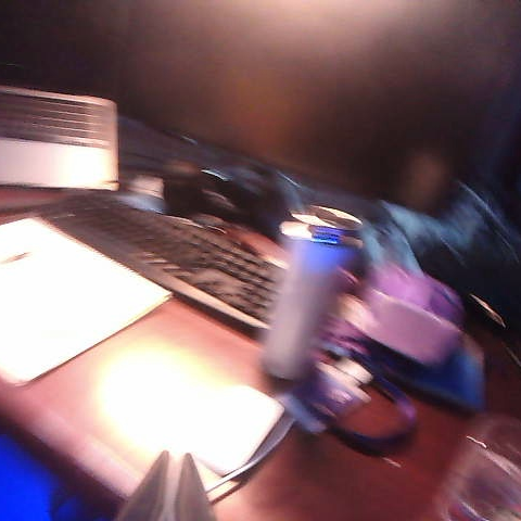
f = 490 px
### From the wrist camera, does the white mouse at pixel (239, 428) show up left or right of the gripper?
right

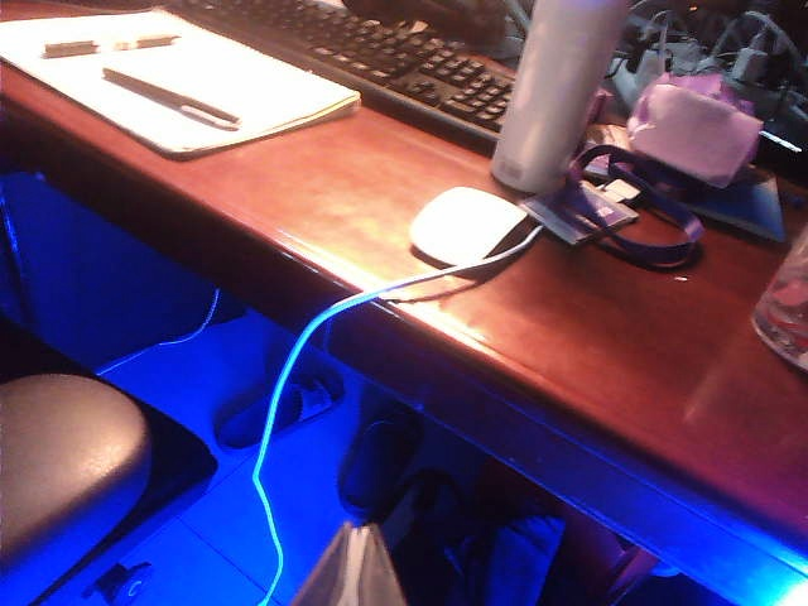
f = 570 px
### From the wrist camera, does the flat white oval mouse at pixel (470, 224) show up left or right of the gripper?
right

